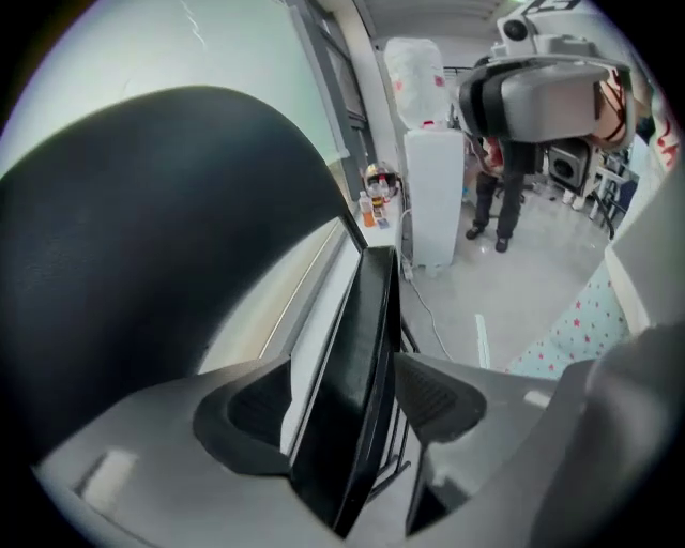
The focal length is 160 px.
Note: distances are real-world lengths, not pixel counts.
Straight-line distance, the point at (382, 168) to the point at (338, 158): 35 cm.
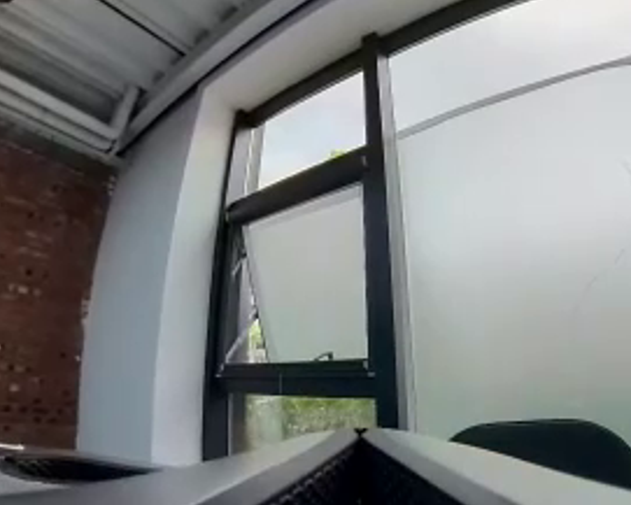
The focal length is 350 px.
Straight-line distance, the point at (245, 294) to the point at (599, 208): 143 cm.
